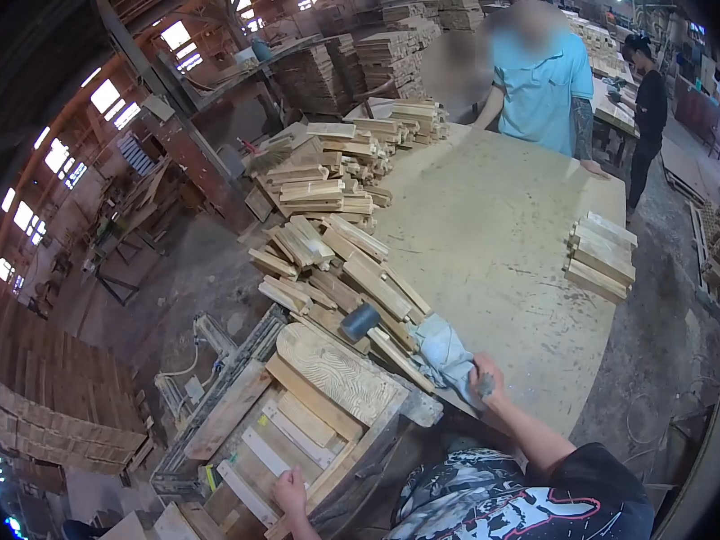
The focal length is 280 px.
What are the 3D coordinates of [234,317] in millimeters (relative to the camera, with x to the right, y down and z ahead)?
(-989, 378, 2017)

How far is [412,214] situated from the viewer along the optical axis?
0.940 meters

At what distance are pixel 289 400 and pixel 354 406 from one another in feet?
0.781

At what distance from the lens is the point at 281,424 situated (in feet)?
2.444

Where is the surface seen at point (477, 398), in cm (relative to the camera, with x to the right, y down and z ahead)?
(26.3, 28.6, 53.2)

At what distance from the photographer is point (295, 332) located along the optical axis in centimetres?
78.4

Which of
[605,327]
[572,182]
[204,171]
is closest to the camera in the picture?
[605,327]

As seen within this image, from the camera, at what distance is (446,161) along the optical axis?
40.88 inches

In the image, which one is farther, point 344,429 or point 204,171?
point 204,171

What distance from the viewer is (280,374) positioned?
78.0 cm

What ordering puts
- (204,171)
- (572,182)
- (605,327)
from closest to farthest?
1. (605,327)
2. (572,182)
3. (204,171)

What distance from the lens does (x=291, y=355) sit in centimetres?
75.3

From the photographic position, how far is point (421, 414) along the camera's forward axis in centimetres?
58.4

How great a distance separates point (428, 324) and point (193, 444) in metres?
0.883

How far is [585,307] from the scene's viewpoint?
0.591m

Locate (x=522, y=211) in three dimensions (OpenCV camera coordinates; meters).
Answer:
(0.556, -0.199, 0.818)

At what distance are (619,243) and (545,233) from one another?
0.885ft

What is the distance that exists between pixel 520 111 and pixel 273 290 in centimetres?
123.4

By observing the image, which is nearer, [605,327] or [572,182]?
[605,327]

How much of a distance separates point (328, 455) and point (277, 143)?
81.09 inches

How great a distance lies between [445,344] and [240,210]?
2187 millimetres

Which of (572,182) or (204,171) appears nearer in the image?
(572,182)

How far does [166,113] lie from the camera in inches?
50.94
